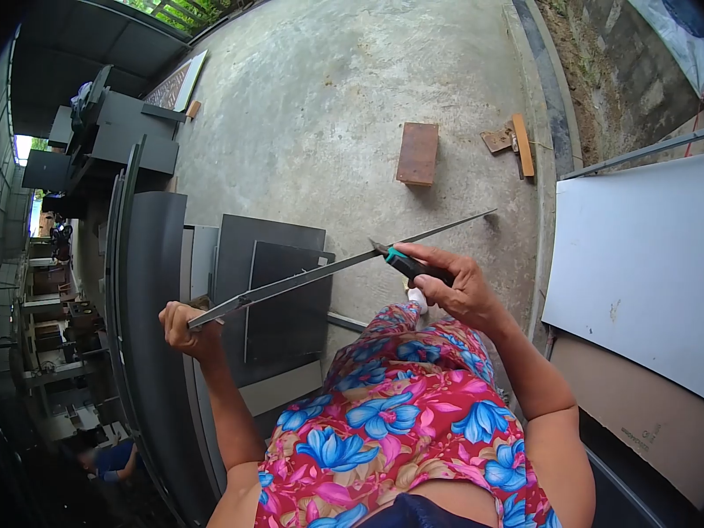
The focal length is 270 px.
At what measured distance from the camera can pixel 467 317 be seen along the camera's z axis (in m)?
0.266

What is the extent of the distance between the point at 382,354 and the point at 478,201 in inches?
38.84

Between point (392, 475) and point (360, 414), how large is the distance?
3.16 inches

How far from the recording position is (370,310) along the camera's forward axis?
1362 millimetres

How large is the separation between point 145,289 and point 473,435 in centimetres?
92.8

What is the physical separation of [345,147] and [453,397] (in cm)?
133.0

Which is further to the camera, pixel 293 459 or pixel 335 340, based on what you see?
pixel 335 340

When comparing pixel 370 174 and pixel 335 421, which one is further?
pixel 370 174

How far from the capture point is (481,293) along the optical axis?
261 mm

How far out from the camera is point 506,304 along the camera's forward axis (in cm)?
108.0

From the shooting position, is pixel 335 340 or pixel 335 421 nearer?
pixel 335 421

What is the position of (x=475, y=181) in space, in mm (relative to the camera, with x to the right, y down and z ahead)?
(561, -379, 1117)

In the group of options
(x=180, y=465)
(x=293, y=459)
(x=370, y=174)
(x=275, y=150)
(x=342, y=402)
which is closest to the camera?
(x=293, y=459)

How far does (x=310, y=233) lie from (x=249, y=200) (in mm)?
535

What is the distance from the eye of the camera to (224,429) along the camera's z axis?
316mm

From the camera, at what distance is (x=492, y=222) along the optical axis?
1097mm

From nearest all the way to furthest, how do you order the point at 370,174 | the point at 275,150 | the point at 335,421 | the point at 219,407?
the point at 335,421 → the point at 219,407 → the point at 370,174 → the point at 275,150

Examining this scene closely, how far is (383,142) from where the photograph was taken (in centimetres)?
126.6

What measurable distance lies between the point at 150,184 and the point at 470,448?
2.655m

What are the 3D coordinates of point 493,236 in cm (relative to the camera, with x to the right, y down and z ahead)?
(63.1, -12.5, 109.6)

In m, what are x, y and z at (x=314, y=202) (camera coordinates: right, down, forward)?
(-0.200, -0.329, 1.427)

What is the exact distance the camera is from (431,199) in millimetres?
1201

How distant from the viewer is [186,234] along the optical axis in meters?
0.797
